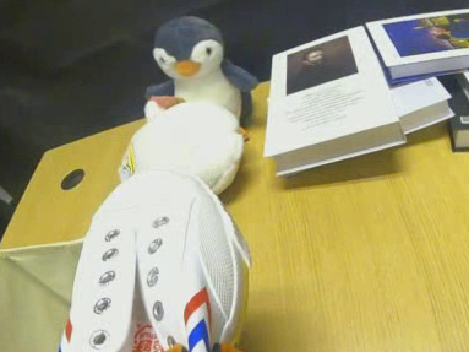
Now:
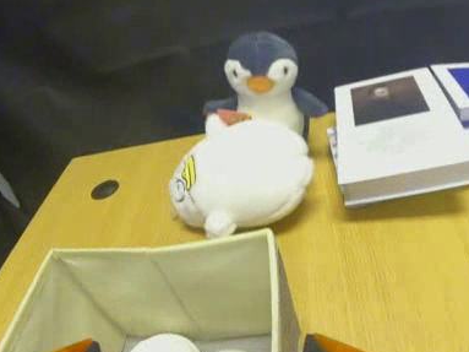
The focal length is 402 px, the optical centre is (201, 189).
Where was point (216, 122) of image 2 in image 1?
[153, 107]
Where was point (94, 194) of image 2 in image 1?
[64, 184]
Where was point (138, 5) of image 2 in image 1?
[77, 2]
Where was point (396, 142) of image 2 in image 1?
[319, 110]
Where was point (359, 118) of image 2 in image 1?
[291, 86]
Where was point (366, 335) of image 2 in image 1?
[297, 302]
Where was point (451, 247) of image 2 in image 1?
[386, 209]
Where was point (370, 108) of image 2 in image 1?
[302, 74]
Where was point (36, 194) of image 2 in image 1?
[17, 190]
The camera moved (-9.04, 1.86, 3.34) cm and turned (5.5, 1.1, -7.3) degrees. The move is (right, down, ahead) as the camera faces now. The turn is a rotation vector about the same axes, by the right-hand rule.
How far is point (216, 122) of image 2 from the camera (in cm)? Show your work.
Match in image 1: (153, 107)
Lens distortion: too large to triangulate
Estimated depth ~ 56.8 cm
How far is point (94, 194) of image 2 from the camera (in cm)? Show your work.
Match in image 1: (64, 184)
Lens distortion: too large to triangulate
Estimated depth ~ 72.7 cm
